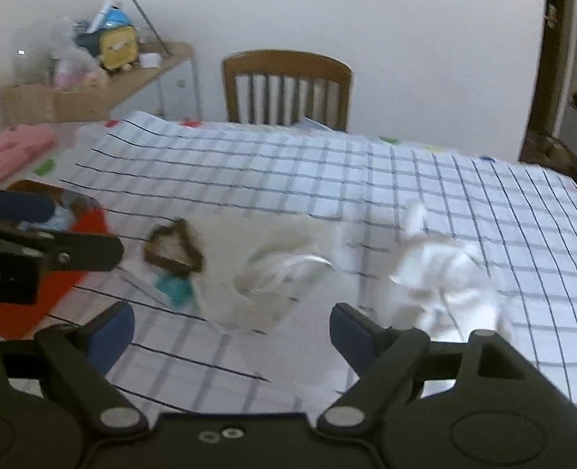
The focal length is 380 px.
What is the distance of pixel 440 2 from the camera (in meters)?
1.044

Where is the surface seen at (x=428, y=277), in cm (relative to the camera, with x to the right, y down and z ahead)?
(11.0, 3.3, 28.2)

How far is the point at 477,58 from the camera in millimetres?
1140

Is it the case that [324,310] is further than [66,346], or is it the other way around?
[324,310]

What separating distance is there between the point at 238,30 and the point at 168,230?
1081 mm

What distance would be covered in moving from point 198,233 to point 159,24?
1202mm

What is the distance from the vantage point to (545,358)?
310 mm

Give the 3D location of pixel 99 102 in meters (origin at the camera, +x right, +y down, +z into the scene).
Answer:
(-0.437, -0.310, 0.771)

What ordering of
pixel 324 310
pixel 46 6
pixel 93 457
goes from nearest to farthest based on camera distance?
pixel 93 457 < pixel 324 310 < pixel 46 6

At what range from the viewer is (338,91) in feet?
3.753

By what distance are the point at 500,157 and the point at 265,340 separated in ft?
4.619

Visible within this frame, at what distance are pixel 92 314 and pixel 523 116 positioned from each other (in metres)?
1.535

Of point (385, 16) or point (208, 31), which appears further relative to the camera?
point (208, 31)

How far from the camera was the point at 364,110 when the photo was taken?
133.2 cm

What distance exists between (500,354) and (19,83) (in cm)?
108.8

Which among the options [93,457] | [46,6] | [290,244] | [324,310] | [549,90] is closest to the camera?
[93,457]

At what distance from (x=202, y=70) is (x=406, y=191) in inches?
42.11

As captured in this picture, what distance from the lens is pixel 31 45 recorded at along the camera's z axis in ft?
2.374

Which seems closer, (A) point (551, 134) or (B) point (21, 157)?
(B) point (21, 157)

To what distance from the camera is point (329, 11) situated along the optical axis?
44.51 inches

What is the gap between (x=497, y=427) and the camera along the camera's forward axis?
0.172ft

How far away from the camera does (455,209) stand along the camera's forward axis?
513 mm

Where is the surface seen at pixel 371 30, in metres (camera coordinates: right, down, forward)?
(0.305, -0.690, 1.150)
